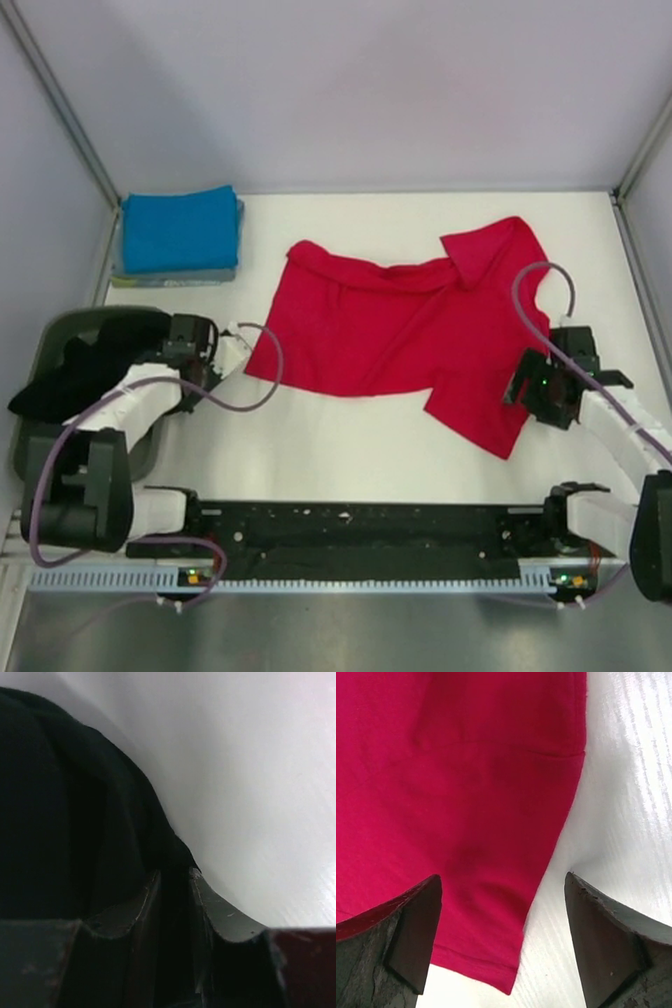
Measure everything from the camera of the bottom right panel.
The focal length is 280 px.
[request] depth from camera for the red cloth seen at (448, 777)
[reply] ~136 mm
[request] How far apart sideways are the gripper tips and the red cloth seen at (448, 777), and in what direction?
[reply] 27 mm left
